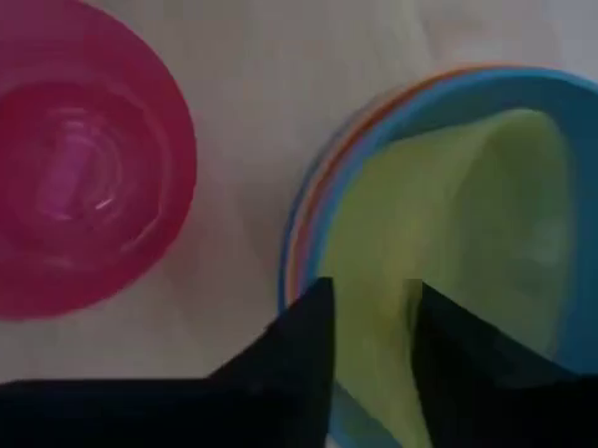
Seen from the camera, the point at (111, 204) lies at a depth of 7.6 inches.
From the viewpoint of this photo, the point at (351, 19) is 8.4 inches away.
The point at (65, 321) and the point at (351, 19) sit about 8.1 inches from each other.
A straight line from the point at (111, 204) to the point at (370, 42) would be 6.1 inches long.
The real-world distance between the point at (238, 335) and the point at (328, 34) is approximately 6.4 inches.
